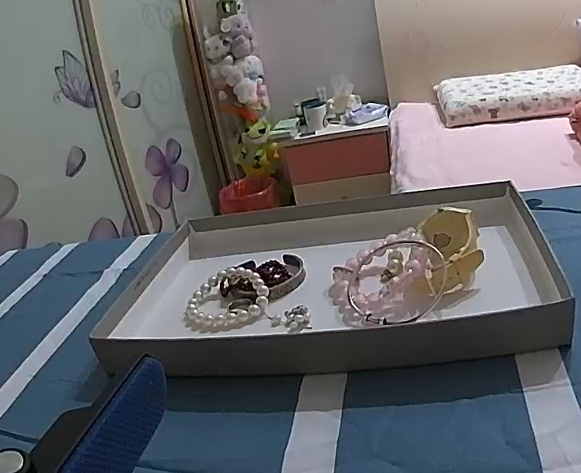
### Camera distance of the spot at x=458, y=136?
Relative to the camera, the spot at x=458, y=136 sits at a depth of 167.5 cm.

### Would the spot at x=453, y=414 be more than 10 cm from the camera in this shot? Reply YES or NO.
YES.

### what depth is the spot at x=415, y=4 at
Along the camera's viewing axis, the spot at x=415, y=4 is 201.9 cm out.

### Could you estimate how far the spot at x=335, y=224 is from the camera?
The z-distance from the camera to the spot at x=335, y=224 is 48.0 cm.

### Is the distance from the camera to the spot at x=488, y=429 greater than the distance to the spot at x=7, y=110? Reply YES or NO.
NO.

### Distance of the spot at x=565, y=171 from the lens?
Looking through the camera, the spot at x=565, y=171 is about 123.9 cm away.

